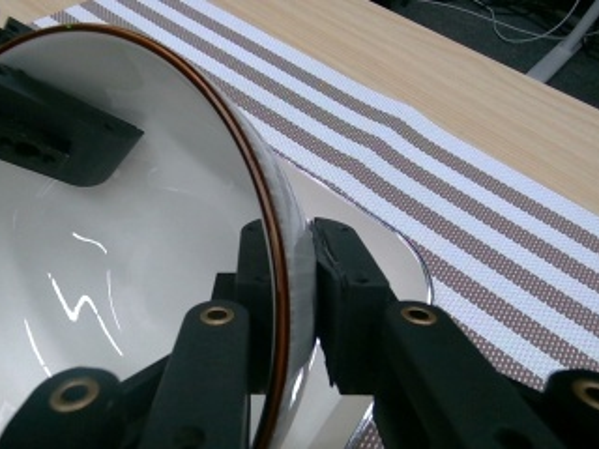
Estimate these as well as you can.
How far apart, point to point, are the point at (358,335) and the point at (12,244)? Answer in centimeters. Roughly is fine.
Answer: ~12 centimeters
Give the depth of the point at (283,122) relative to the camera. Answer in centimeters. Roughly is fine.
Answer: ~23 centimeters
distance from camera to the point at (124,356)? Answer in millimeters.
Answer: ~135 millimeters
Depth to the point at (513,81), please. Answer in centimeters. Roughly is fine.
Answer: ~29 centimeters
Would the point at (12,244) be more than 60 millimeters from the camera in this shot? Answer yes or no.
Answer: yes
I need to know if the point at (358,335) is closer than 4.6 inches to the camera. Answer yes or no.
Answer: yes
